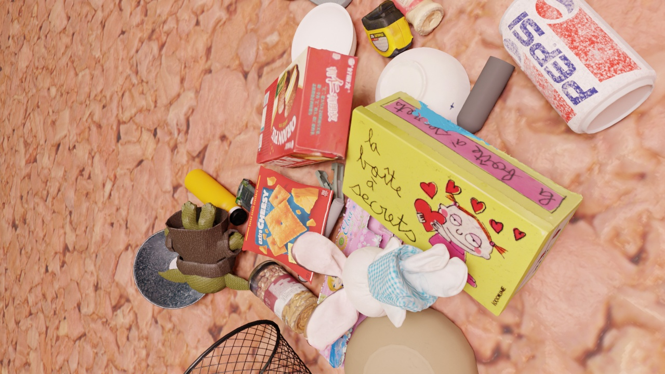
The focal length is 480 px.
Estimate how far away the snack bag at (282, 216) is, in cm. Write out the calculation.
Opposite edges: (326, 188), (302, 281)
Real size ≈ 13.4 cm
Size in the image = sqrt((326 - 302)^2 + (281 - 188)^2) = 96 px
Distance from the camera = focal length * real size / size in the image = 480 * 13.4 / 96 = 67.0 cm
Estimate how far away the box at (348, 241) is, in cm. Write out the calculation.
Opposite edges: (371, 215), (326, 359)
Real size ≈ 19.1 cm
Size in the image = sqrt((371 - 326)^2 + (359 - 215)^2) = 151 px
Distance from the camera = focal length * real size / size in the image = 480 * 19.1 / 151 = 60.7 cm
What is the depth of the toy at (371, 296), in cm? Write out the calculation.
Opposite edges: (301, 265), (466, 265)
Real size ≈ 17.3 cm
Size in the image = 466 - 301 = 165 px
Distance from the camera = focal length * real size / size in the image = 480 * 17.3 / 165 = 50.3 cm
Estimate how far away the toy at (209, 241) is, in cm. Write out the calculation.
Opposite edges: (205, 203), (205, 293)
Real size ≈ 14.2 cm
Size in the image = 293 - 203 = 90 px
Distance from the camera = focal length * real size / size in the image = 480 * 14.2 / 90 = 75.7 cm
